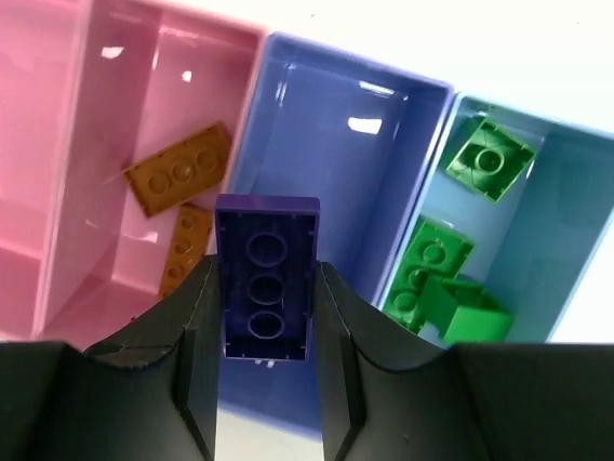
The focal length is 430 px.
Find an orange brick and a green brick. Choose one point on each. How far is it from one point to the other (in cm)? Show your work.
Orange brick: pixel (185, 169), depth ~ 24.3 cm
Green brick: pixel (490, 158), depth ~ 21.4 cm
Gap across the image ~ 16.0 cm
Depth gap = 24.3 - 21.4 = 2.9 cm
Straight-line distance = sqrt(gap across the image**2 + depth gap**2) = sqrt(16.0**2 + 2.9**2) = 16.3 cm
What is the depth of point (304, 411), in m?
0.207
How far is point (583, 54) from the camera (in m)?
0.216
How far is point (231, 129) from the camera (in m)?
0.241
